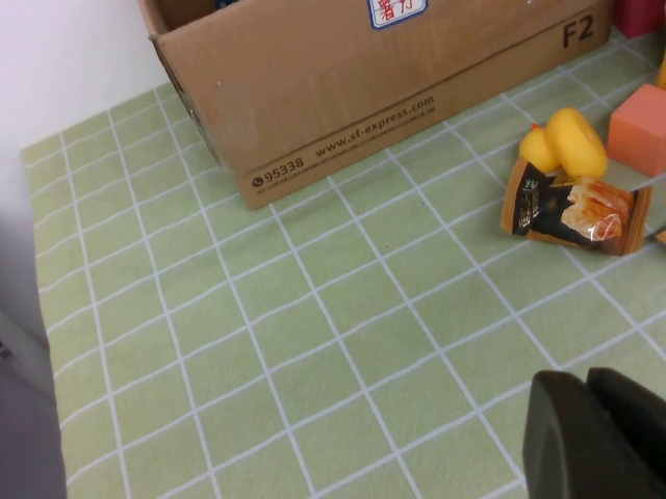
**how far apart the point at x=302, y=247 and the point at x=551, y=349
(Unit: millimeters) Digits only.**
179

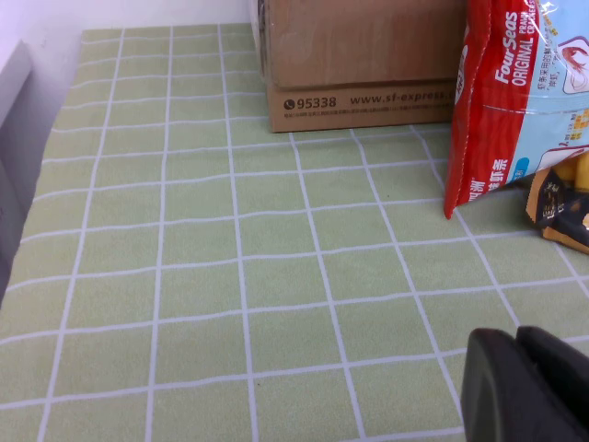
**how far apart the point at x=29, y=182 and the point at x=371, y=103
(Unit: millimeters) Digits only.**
469

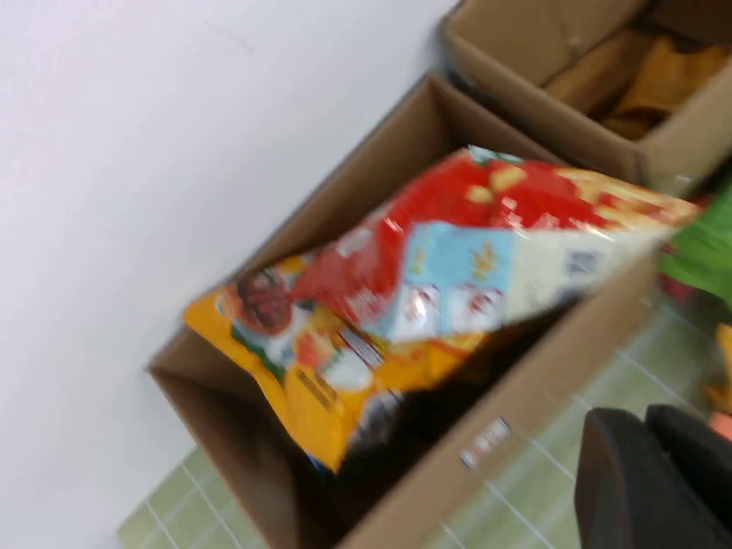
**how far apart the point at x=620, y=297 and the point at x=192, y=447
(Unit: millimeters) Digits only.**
419

